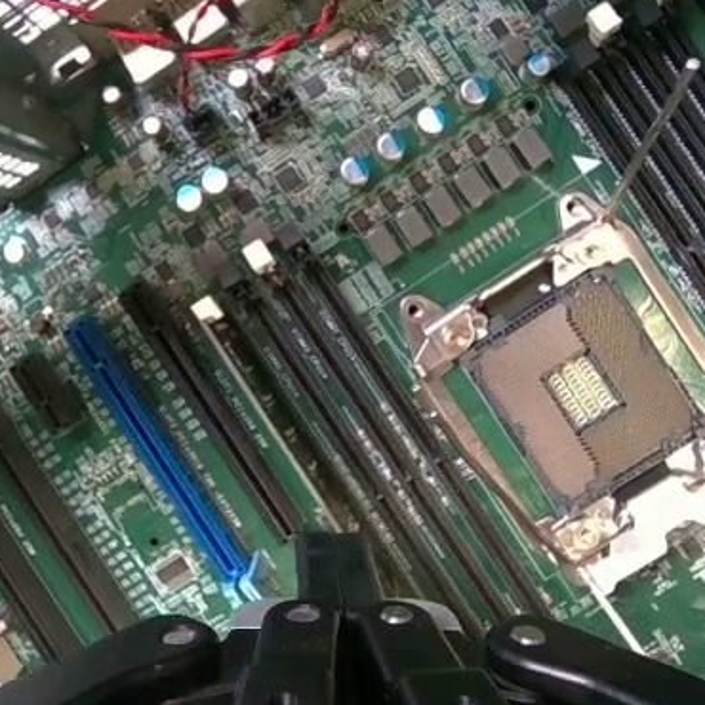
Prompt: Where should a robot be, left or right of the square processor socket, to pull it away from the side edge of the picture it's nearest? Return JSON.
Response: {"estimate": "left"}

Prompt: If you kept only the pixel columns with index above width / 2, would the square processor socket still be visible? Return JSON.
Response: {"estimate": "yes"}

